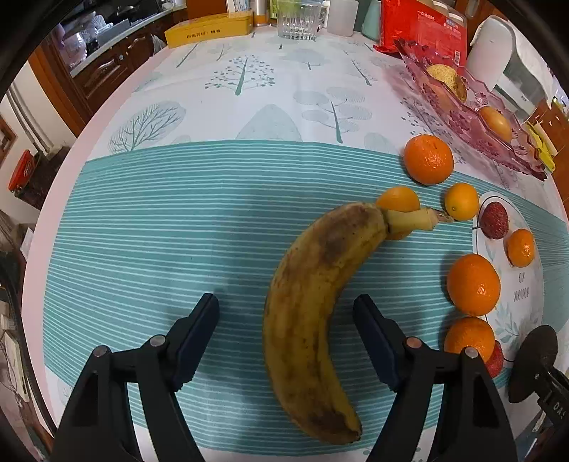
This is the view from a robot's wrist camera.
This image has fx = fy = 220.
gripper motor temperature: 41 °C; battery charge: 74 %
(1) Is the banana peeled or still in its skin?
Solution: The banana is still in its skin.
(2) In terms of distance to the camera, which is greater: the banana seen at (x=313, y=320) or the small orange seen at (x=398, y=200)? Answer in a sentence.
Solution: For the banana seen at (x=313, y=320) versus the small orange seen at (x=398, y=200), the deeper object is the small orange.
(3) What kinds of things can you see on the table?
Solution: A banana, orange fruits, small dark red fruits, a pink glass bowl, a drinking glass, a red packet and a yellow item
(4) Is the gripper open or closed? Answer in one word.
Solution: Open
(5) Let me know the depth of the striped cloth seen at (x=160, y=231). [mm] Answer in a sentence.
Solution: The camera is separated from the striped cloth seen at (x=160, y=231) by 135 mm.
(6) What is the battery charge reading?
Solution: 74 %
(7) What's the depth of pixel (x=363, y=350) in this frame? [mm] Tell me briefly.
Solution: Pixel (x=363, y=350) has a depth from the camera of 113 mm.
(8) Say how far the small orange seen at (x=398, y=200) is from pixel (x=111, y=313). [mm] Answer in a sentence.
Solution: A string stretched from the small orange seen at (x=398, y=200) to pixel (x=111, y=313) would measure 205 mm.
